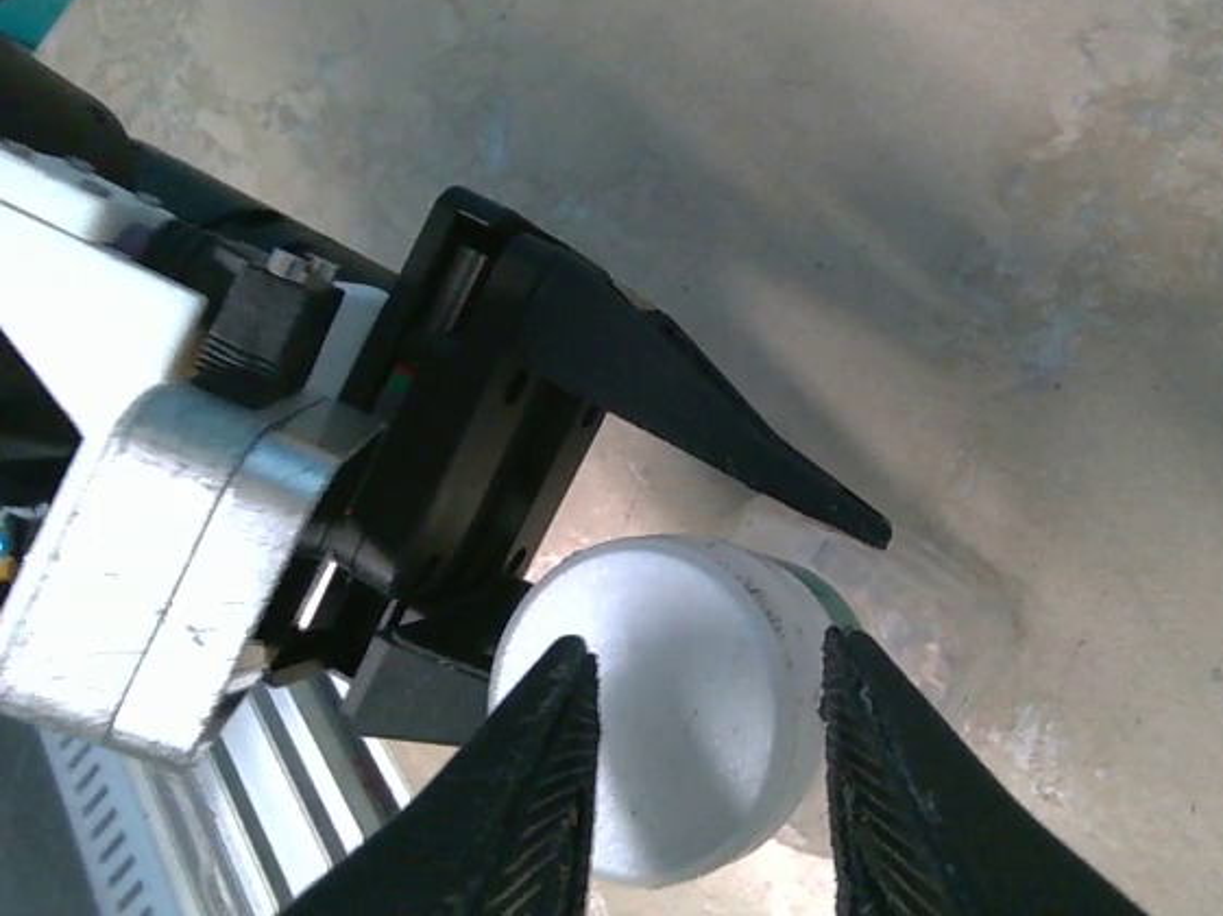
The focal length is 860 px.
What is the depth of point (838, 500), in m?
0.16
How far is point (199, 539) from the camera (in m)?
0.09
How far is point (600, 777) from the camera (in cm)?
10.0
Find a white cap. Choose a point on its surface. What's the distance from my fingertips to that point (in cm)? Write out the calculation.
Where the fingertips would meet: at (711, 678), depth ≈ 9.6 cm
White cap: at (705, 633), depth ≈ 9.9 cm
Ahead = object depth - fingertip depth = 9.9 - 9.6 = 0.3 cm
Right of the fingertips ≈ -0.1 cm
Down from the fingertips ≈ -0.4 cm
Total distance = √(ahead² + right² + down²) = √(0.3² + (-0.1)² + (-0.4)²) = 0.5 cm
